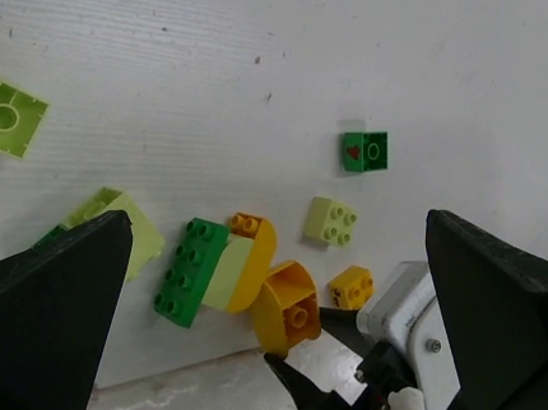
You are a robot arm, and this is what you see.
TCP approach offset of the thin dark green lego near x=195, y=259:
6 centimetres
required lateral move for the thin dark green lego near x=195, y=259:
left
